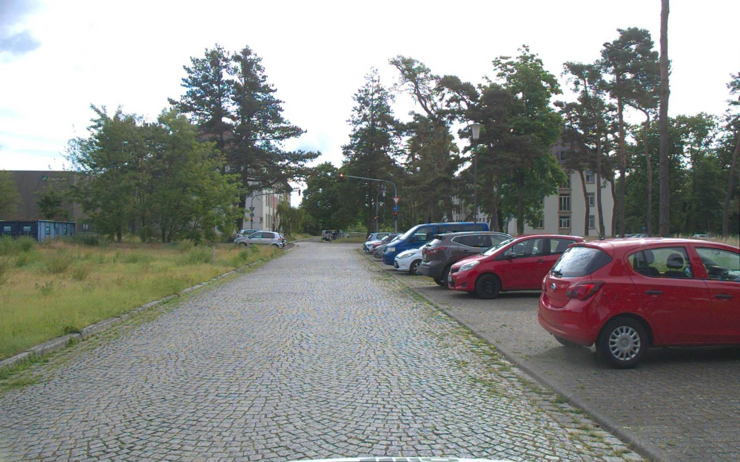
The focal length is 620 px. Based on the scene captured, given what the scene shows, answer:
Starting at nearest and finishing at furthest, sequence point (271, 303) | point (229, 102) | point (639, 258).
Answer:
point (639, 258), point (271, 303), point (229, 102)

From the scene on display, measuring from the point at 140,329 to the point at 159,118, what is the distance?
127 ft

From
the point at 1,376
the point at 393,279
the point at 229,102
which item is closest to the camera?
the point at 1,376

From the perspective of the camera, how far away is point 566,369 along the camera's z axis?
24.0ft

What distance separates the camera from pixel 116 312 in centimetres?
1127

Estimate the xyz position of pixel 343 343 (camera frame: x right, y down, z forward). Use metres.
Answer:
(-0.43, 1.51, 8.45)

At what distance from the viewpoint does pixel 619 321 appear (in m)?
7.34

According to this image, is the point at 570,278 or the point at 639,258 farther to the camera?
the point at 639,258

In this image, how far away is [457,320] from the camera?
38.0ft

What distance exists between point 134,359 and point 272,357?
170 cm

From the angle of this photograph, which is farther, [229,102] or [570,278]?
[229,102]

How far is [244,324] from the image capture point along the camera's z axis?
34.3 feet

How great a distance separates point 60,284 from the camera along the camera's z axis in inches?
693

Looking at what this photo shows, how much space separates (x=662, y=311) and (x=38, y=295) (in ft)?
42.1

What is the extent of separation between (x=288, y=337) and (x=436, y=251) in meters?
9.39

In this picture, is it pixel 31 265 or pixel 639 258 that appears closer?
pixel 639 258

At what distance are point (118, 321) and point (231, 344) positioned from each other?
361 centimetres

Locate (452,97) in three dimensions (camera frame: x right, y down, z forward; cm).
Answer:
(629, -1017, 5103)

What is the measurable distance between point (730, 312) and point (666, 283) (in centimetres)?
85

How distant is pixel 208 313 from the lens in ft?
39.4

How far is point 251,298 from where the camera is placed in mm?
14555

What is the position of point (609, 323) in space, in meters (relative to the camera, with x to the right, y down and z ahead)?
(2.77, 1.09, 7.40)

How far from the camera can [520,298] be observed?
1482 centimetres
